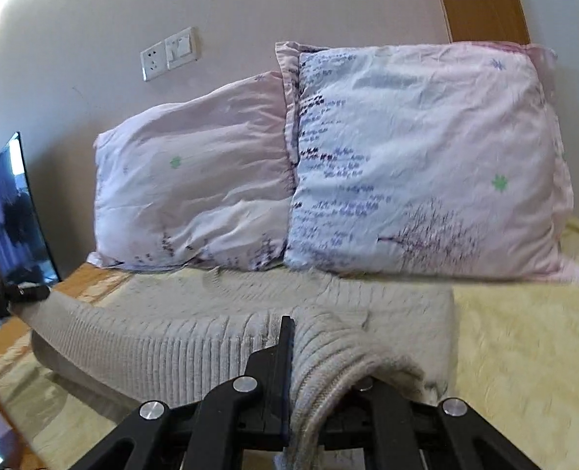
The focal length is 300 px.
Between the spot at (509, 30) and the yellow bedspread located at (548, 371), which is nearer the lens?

The yellow bedspread located at (548, 371), I think.

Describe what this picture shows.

A black gripper holds part of a light grey knitted garment spread on a bed with a yellowish cover, with two patterned white pillows against the wall behind it.

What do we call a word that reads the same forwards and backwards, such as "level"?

It is called a palindrome.

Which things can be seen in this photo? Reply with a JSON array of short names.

["pillows", "grey garment", "black gripper", "yellowish bed cover", "wall switch and socket plates", "wall", "dark screen"]

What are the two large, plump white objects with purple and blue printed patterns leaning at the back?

Pillows

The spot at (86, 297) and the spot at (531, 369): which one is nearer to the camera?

Looks like the spot at (531, 369).

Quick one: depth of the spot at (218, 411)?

66 mm, roughly.

